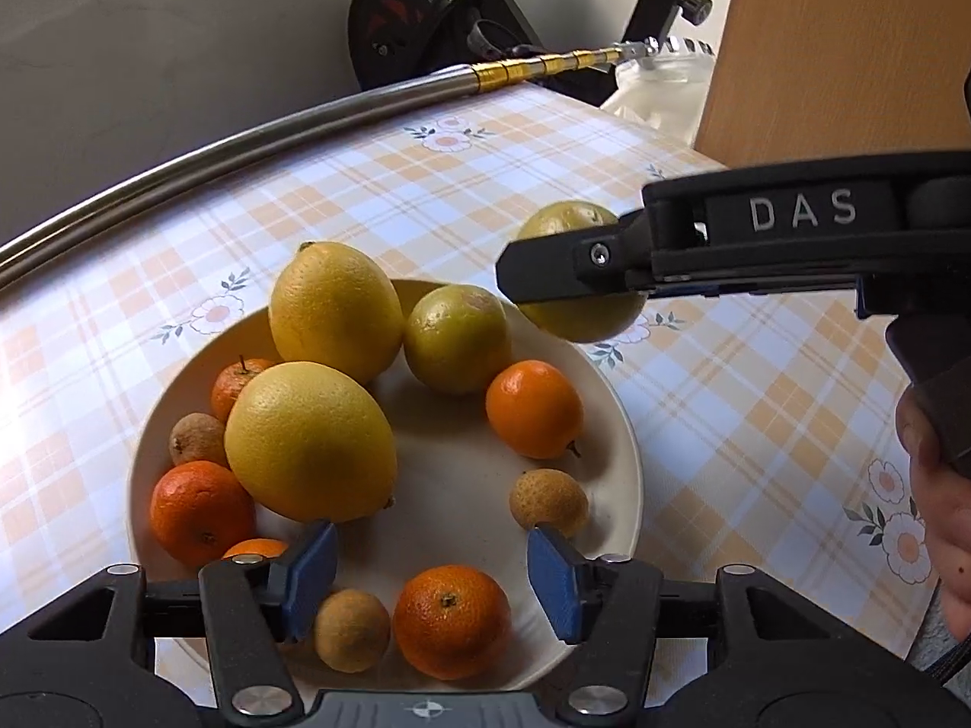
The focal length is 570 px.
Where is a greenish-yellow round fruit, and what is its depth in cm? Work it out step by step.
Pixel: (456, 338)
Edges: (457, 284), (457, 395)
Apparent size = 395 − 284 = 111 px
Physical size ≈ 4.6 cm
Distance = focal length × physical size / apparent size = 570 × 4.6 / 111 = 23.6 cm
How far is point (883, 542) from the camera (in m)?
0.196
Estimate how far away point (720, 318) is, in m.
0.292
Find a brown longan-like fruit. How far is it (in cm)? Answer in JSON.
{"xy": [353, 629], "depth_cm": 15.8}
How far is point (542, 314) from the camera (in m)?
0.170
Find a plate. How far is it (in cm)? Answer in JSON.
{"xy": [615, 493], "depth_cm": 20.0}
